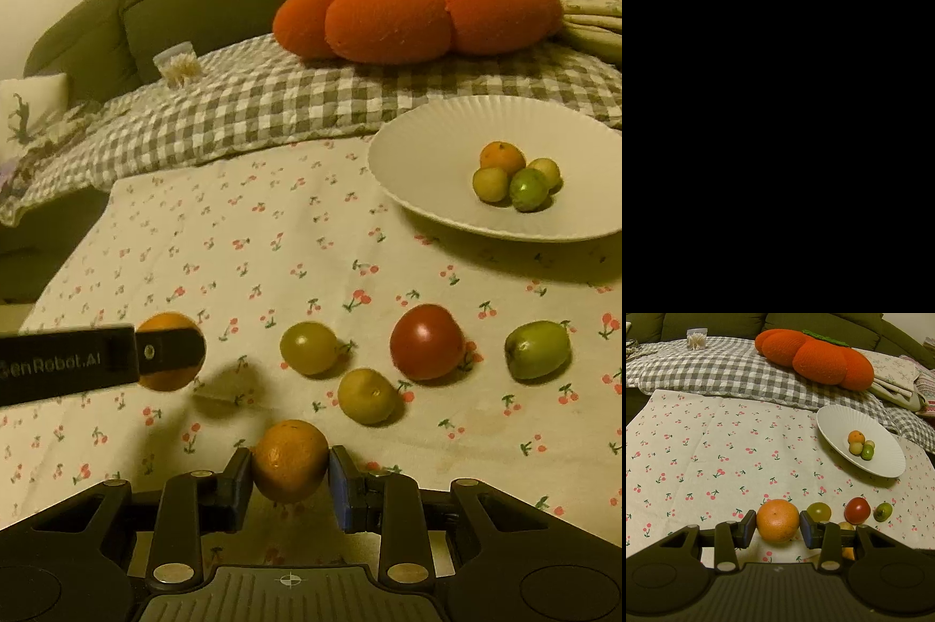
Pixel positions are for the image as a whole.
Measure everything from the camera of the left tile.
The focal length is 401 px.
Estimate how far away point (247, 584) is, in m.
0.055
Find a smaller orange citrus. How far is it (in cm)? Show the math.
Pixel: (289, 460)
Edge pixels: (288, 420), (292, 503)
Size in pixels = √((292 - 288)² + (503 - 420)²) = 83 px
Actual size ≈ 2.9 cm
Distance = focal length · actual size / size in pixels = 401 · 2.9 / 83 = 14.0 cm
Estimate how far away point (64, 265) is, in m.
0.434
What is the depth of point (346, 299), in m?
0.243
